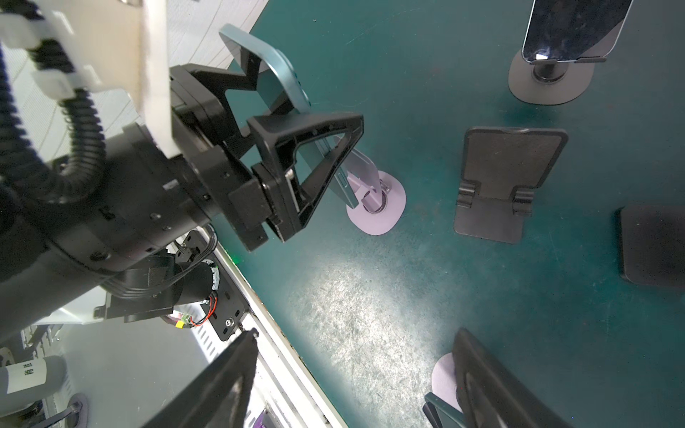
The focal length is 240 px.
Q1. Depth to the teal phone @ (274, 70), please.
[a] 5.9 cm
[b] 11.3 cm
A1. b

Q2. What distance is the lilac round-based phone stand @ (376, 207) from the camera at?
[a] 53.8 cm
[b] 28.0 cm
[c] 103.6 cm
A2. b

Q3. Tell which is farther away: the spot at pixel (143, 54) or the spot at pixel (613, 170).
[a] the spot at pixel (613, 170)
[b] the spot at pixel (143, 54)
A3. a

